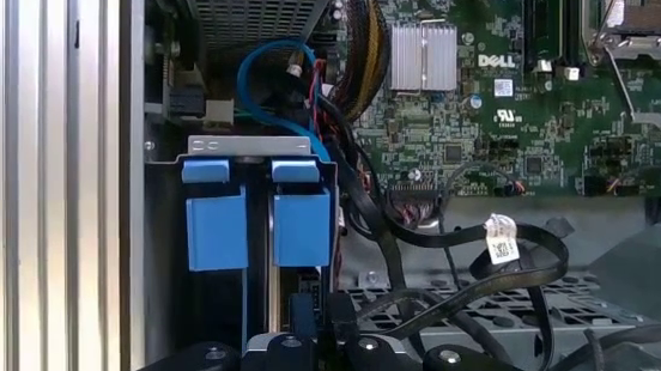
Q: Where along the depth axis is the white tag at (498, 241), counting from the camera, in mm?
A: approximately 206 millimeters
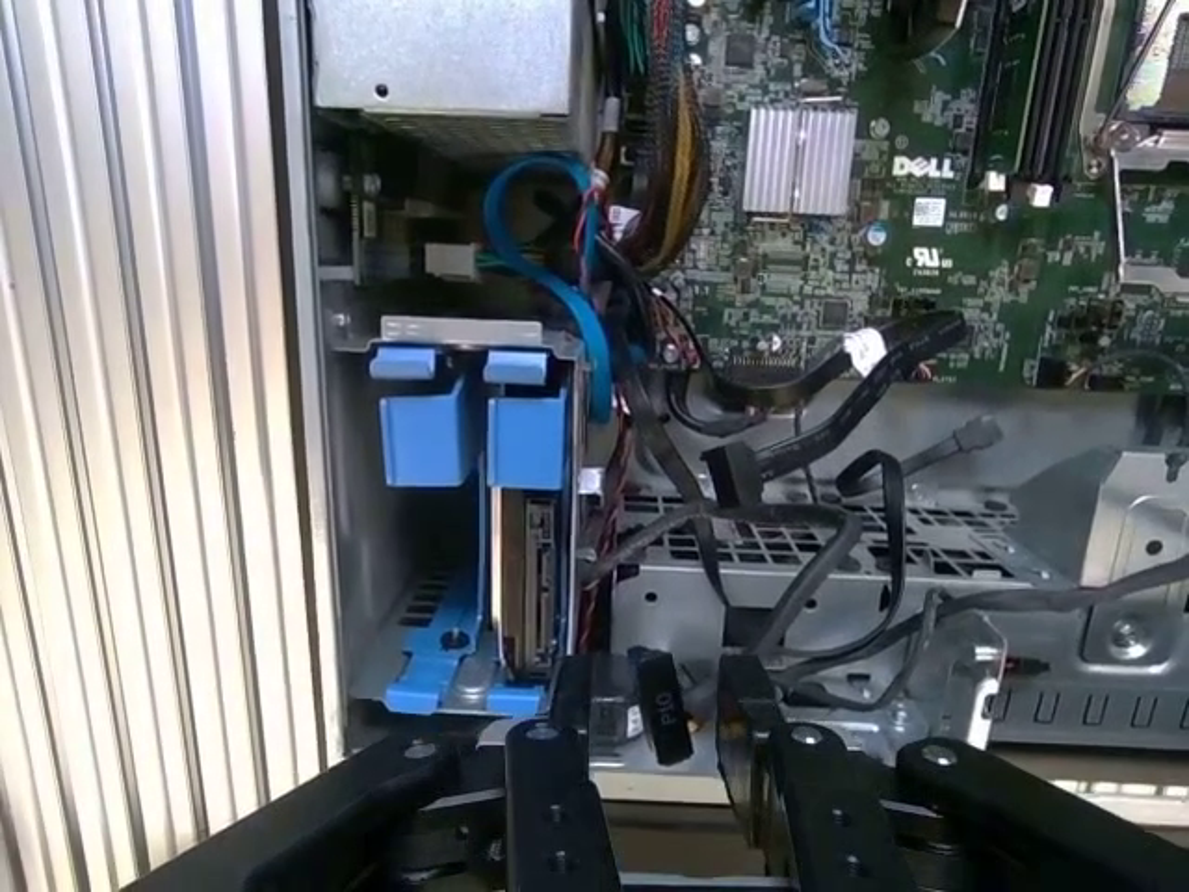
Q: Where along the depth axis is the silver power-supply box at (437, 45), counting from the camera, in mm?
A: approximately 172 millimeters
